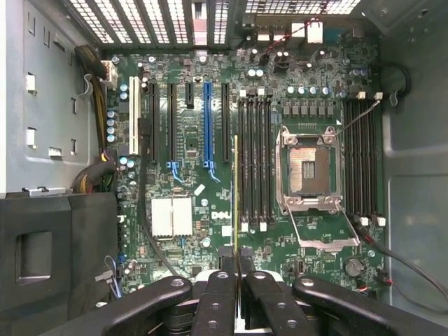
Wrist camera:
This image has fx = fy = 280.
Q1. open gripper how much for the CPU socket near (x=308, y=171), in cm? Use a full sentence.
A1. For the CPU socket near (x=308, y=171), the width is 7.5 cm.

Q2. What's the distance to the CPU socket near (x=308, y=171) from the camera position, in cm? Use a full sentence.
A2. In this image, the depth of the CPU socket near (x=308, y=171) is roughly 32.0 cm.

